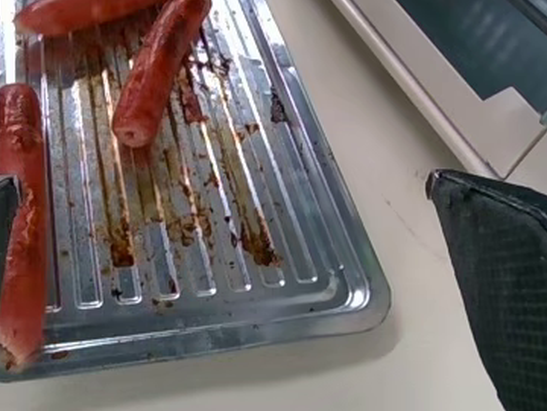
Range to the spot at [25, 160]? I need it in mm. Answer: 198 mm, roughly.
Depth reading at the spot at [544, 375]? I need it in mm. Answer: About 78 mm from the camera.
Compute the norm of the vector from the spot at [544, 375] to the spot at [345, 279]. I need it in mm. Answer: I'd say 150 mm.
Which is the far one, the spot at [511, 148] or the spot at [2, 267]? Answer: The spot at [511, 148] is the more distant one.
I need to know: is the spot at [345, 279] over 100 mm from the camera? Return a boolean. Answer: true
Where along the depth axis is the spot at [479, 216], counting from the camera? I need it in mm. Answer: Roughly 92 mm.
Please tell me the depth of the spot at [254, 31] as seen from the camera. I need it in mm. Answer: Roughly 306 mm.
